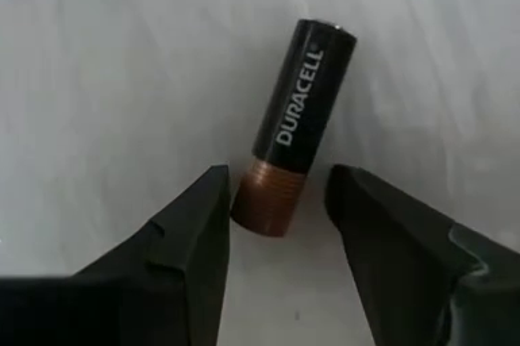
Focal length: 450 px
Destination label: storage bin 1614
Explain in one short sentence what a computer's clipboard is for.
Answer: It temporarily holds copied or cut data so that it can be pasted elsewhere.
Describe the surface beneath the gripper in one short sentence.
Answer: It is a plain, pale grey surface with faint streaks or creases.
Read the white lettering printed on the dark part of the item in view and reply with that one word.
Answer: Duracell
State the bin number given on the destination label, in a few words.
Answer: Storage bin 1614
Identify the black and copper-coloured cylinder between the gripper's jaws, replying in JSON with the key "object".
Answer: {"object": "battery"}
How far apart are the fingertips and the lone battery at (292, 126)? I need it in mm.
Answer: 23
